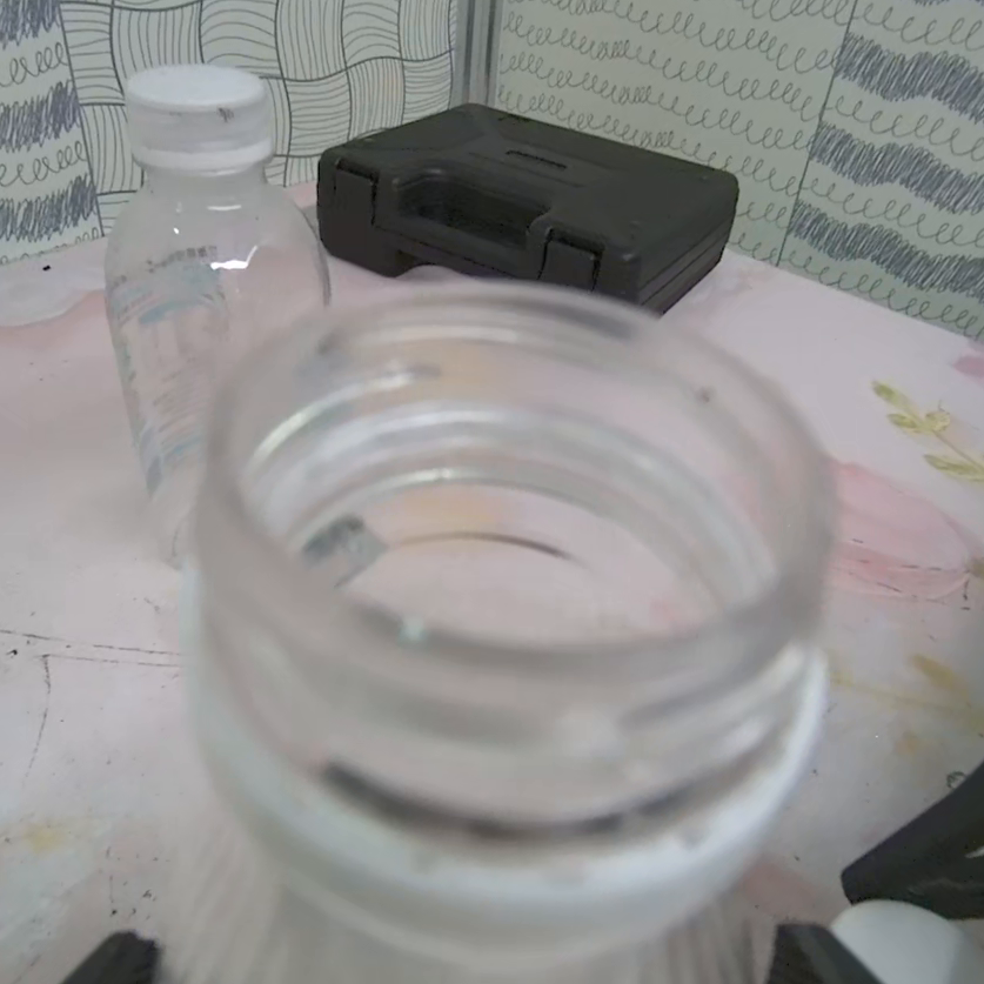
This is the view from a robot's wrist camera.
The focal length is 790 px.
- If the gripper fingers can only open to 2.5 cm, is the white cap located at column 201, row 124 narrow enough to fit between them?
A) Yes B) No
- B) No
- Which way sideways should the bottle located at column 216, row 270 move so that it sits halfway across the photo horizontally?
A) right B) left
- A) right
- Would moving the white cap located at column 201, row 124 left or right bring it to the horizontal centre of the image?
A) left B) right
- B) right
